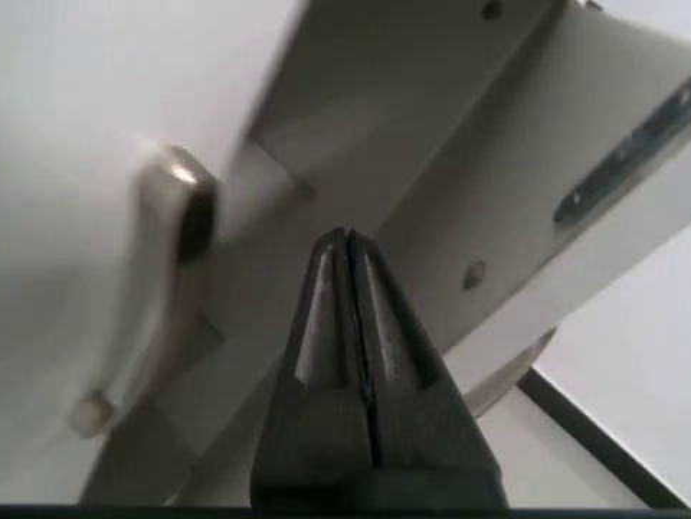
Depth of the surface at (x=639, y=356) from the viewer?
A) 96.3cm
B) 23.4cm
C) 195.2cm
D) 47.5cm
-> A) 96.3cm
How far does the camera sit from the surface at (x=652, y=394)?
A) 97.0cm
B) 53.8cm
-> A) 97.0cm
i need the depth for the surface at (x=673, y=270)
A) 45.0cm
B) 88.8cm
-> B) 88.8cm
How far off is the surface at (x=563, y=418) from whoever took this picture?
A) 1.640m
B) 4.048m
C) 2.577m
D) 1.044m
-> D) 1.044m
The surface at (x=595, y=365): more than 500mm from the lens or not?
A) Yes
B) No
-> A) Yes
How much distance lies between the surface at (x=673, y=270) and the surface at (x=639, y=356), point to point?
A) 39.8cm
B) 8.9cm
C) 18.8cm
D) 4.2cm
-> C) 18.8cm
